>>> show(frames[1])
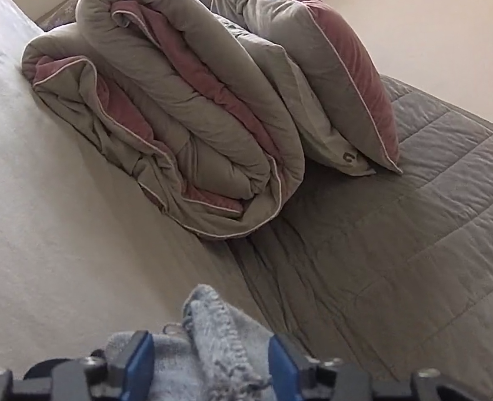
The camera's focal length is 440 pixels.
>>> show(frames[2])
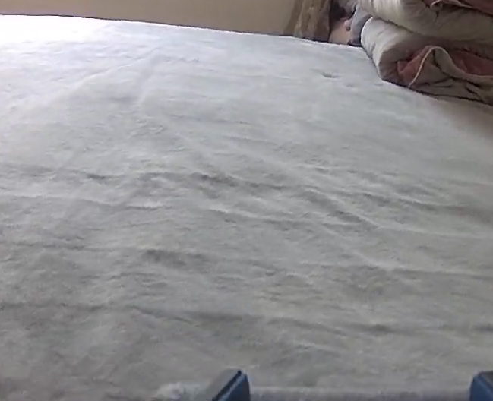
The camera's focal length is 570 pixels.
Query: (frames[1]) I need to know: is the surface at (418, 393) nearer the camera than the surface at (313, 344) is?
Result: yep
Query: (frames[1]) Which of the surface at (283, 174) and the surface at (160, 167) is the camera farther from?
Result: The surface at (283, 174) is the more distant one.
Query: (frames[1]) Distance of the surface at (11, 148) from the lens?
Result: I'd say 0.359 m.
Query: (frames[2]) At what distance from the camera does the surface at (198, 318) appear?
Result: It's about 0.257 m away.
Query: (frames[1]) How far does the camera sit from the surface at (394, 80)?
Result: Close to 1.143 m.
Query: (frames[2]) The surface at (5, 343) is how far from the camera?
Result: Estimated at 0.220 m.
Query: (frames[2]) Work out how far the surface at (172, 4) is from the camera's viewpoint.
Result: Estimated at 2.347 m.
